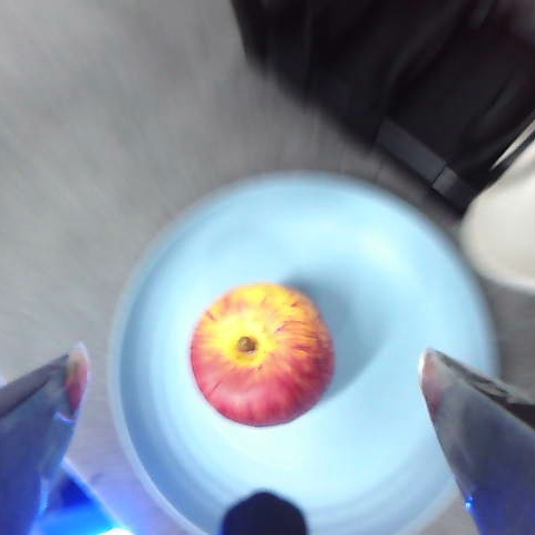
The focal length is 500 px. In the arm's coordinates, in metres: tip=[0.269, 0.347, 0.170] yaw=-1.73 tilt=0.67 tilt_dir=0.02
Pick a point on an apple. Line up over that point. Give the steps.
Apple: pixel (263, 354)
Going straight down, the gripper lands at: (281, 382)
Error right in the picture ≈ -0.008 m
Error up in the picture ≈ 0.012 m
Picture right, in the arm's axes = (cos(yaw), sin(yaw)) = (cos(-1.73), sin(-1.73)) = (-0.159, -0.987)
Picture up, in the arm's axes = (-sin(yaw), cos(yaw)) = (0.987, -0.159)
Move = error right × picture right + error up × picture up = -0.008 × (-0.159, -0.987) + 0.012 × (0.987, -0.159) = (0.013, 0.006) m
New position = tip + move = (0.269, 0.347) + (0.013, 0.006) = (0.282, 0.353) m
Length of the move = √(0.013² + 0.006²) = 0.014 m
Lined up already (within 0.02 m)? 0.014 < 0.02, so yes
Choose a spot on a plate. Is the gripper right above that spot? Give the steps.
Plate: pixel (382, 290)
Going straight down, the gripper lands at: (281, 382)
Error right in the picture ≈ 0.052 m
Error up in the picture ≈ 0.054 m
Picture right, in the arm's axes = (cos(yaw), sin(yaw)) = (cos(-1.73), sin(-1.73)) = (-0.159, -0.987)
Picture up, in the arm's axes = (-sin(yaw), cos(yaw)) = (0.987, -0.159)
Move = error right × picture right + error up × picture up = 0.052 × (-0.159, -0.987) + 0.054 × (0.987, -0.159) = (0.045, -0.060) m
New position = tip + move = (0.269, 0.347) + (0.045, -0.060) = (0.314, 0.287) m
Length of the move = √(0.045² + (-0.060)²) = 0.075 m
Lined up (within 0.02 m)? 0.075 ≥ 0.02, so no
